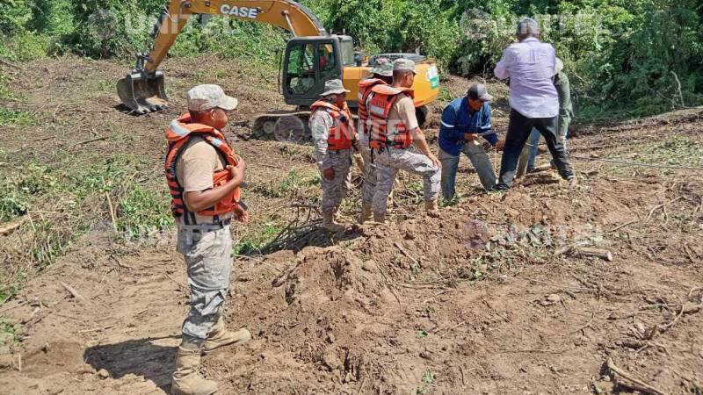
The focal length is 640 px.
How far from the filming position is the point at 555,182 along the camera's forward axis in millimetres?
6816

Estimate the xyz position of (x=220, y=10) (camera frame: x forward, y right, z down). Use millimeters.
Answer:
(13500, -2761, -3925)

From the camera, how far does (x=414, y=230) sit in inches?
231

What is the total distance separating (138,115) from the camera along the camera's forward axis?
14516 mm

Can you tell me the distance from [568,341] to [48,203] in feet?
22.0

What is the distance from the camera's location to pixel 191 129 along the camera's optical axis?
13.6 feet

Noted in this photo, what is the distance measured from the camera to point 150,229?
792 cm

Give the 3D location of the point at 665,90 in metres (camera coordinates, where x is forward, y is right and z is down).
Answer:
(12.56, 6.14, -2.09)

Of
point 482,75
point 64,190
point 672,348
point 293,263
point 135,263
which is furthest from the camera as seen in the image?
point 482,75

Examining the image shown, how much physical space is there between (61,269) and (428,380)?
4.52 meters

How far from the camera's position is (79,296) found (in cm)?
633

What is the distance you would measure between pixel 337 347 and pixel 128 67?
57.1 feet

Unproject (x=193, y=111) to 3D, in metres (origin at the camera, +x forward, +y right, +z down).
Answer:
(4.27, -1.05, -0.57)

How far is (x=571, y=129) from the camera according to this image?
1220cm

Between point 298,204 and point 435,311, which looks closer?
point 435,311

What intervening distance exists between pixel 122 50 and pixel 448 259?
59.9 feet

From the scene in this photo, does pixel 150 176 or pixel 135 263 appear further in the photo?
pixel 150 176

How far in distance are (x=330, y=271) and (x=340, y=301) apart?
1.38ft

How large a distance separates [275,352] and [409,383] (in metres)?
1.19

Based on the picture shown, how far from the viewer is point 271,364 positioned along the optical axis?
4.65m

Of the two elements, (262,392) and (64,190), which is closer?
(262,392)

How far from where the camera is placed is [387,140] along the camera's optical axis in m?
6.42

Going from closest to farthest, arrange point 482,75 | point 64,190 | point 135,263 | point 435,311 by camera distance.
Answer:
1. point 435,311
2. point 135,263
3. point 64,190
4. point 482,75
